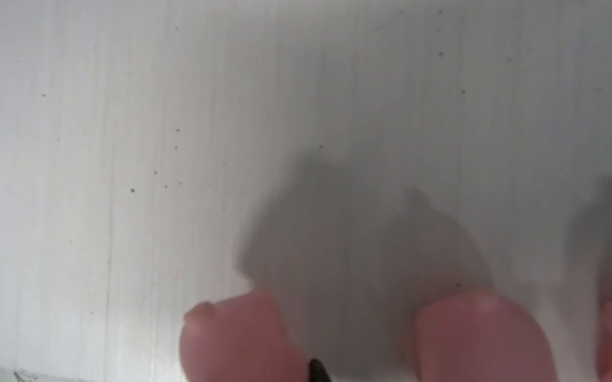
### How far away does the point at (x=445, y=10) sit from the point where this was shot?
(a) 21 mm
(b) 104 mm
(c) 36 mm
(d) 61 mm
(b)

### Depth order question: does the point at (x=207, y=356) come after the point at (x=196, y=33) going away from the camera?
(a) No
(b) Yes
(a)

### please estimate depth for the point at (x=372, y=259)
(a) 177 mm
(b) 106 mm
(b)

